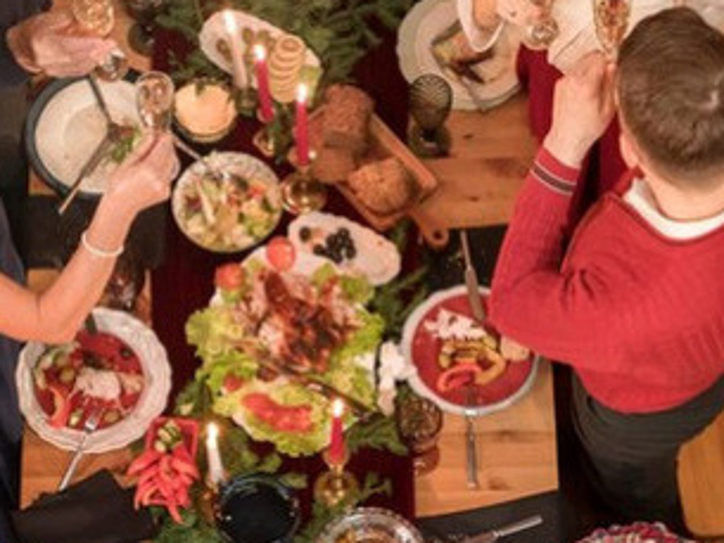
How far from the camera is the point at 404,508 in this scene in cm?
276

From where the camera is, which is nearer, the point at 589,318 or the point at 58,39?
the point at 589,318

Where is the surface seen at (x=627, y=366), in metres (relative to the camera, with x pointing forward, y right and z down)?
(2.63, 0.46, 0.16)

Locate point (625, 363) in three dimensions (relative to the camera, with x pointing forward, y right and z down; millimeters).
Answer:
(2614, 453, 159)

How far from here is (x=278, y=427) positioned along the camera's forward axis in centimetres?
276

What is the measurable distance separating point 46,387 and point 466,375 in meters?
0.78

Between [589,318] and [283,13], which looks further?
[283,13]

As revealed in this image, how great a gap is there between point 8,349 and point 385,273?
0.75 m

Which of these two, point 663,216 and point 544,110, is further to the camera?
point 544,110

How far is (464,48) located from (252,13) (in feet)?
1.43

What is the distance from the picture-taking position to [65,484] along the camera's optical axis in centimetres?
280

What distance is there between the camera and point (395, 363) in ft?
9.30

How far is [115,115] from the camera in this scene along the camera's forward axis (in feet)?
10.3

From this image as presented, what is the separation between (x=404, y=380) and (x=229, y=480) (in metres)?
0.38

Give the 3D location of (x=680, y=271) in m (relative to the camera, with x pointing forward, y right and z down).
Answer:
(2.45, 0.51, 0.00)

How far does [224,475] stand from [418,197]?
676 mm

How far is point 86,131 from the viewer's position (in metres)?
3.13

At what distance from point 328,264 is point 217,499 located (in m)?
0.51

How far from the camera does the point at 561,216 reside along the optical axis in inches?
100

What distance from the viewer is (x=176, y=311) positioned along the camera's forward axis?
2.95 metres

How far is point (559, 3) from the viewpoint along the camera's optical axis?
296cm
